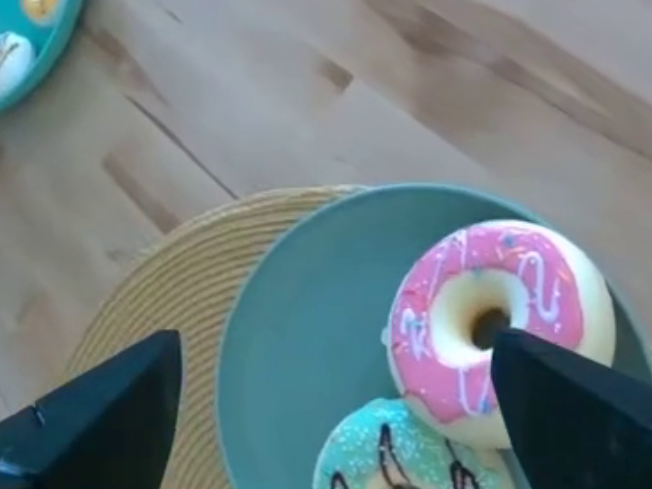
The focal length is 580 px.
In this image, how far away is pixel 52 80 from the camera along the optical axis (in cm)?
37.7

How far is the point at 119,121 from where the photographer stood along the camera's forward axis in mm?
348

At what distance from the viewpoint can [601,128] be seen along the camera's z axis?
0.238 metres

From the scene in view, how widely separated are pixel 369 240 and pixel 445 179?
1.70 inches

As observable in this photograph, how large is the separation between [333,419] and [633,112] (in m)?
0.181

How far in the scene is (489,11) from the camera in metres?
0.261

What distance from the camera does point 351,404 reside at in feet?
0.867

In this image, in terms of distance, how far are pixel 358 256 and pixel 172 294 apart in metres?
0.114

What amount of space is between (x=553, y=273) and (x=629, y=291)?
0.054 metres

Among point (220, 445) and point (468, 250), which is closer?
point (468, 250)

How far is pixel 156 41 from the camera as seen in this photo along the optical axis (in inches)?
13.47

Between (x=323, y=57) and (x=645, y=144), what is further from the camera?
(x=323, y=57)

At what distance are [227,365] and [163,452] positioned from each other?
7.65 inches

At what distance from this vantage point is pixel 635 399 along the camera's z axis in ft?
0.259

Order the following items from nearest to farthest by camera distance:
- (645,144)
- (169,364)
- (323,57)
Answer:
(169,364)
(645,144)
(323,57)

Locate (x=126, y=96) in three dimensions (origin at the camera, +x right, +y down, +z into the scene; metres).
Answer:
(-0.122, -0.090, 0.347)

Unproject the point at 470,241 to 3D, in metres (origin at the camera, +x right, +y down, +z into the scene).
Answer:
(0.054, -0.001, 0.219)

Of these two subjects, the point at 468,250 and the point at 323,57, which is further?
the point at 323,57

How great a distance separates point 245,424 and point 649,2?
25.3 centimetres

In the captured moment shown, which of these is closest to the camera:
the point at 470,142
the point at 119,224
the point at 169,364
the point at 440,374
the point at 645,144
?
the point at 169,364

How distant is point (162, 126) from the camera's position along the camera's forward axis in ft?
1.093

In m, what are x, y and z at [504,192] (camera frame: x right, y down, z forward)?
(0.075, -0.022, 0.251)

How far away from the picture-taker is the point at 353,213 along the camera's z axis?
25.9 centimetres
